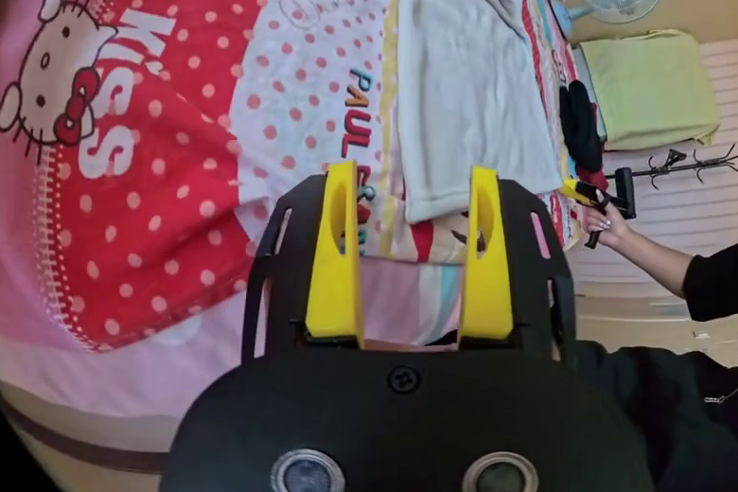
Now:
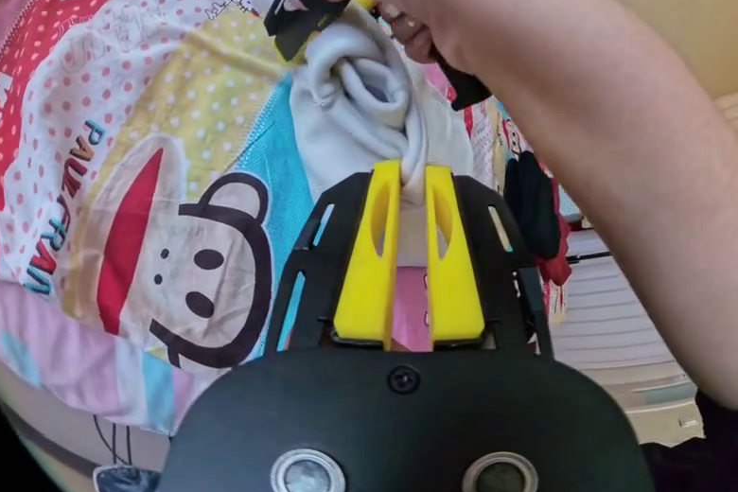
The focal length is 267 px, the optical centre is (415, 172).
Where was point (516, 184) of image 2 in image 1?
[569, 109]
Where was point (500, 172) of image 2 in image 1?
[557, 99]
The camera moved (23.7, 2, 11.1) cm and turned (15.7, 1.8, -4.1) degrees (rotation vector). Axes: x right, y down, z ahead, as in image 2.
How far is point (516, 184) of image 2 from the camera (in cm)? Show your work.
Same point in image 1: (569, 109)
Lens distortion: too large to triangulate
Depth ≈ 82.7 cm
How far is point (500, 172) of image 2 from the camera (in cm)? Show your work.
Same point in image 1: (557, 99)
Lens distortion: too large to triangulate
Depth ≈ 83.0 cm
